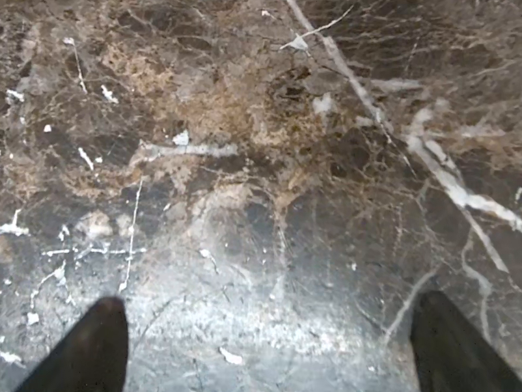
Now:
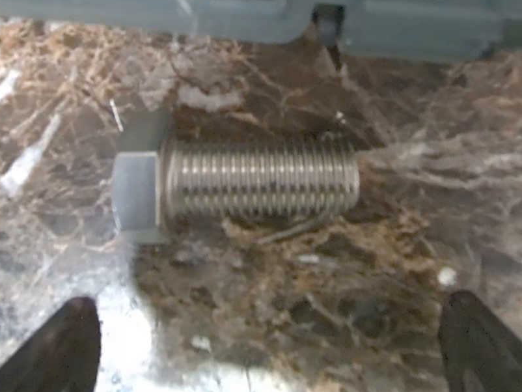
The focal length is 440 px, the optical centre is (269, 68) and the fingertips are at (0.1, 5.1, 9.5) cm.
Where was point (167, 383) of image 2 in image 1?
[49, 65]
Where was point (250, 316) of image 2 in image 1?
[96, 23]
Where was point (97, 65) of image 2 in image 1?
out of view
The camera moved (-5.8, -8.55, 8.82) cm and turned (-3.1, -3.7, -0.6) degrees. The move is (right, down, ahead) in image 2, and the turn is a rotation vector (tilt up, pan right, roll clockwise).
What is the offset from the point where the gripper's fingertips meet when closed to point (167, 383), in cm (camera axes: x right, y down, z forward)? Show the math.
Match in image 1: (49, 65)
Lens distortion: small
With the camera's turn undone = (49, 65) rotated by (3.1, 3.7, 0.6) degrees = (83, 39)
Disparity in y = 39 − 383 = -344 px
Pixels from centre = 39 − 68 = -29 px
Depth = (focal length × move down − pixels from centre × move ahead) ÷ disparity = (440 × (-8.55) − (-29) × 8.82) ÷ (-344) = (-3762 − (-255.78)) ÷ (-344) = -3506.22 ÷ (-344) = 10.2 cm
Right of the camera ≈ -2.4 cm
Down from the camera ≈ 6.8 cm
Offset = (right, down, depth) − fingertips = (-2.4, 6.8, 10.2) − (0.1, 5.1, 9.5) = (-2.5, 1.7, 0.7) cm
Between the fingers? no
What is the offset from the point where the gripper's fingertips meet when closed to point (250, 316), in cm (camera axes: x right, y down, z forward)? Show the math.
Match in image 1: (96, 23)
Lens distortion: small
With the camera's turn undone = (96, 23) rotated by (3.1, 3.7, 0.6) degrees = (128, -2)
Disparity in y = -2 − 316 = -318 px
Pixels from centre = -2 − 68 = -70 px
Depth = (focal length × move down − pixels from centre × move ahead) ÷ disparity = (440 × (-8.55) − (-70) × 8.82) ÷ (-318) = (-3762 − (-617.4)) ÷ (-318) = -3144.6 ÷ (-318) = 9.9 cm
Right of the camera ≈ -0.4 cm
Down from the camera ≈ 5.2 cm
Offset = (right, down, depth) − fingertips = (-0.4, 5.2, 9.9) − (0.1, 5.1, 9.5) = (-0.5, 0.1, 0.4) cm
Between the fingers? yes
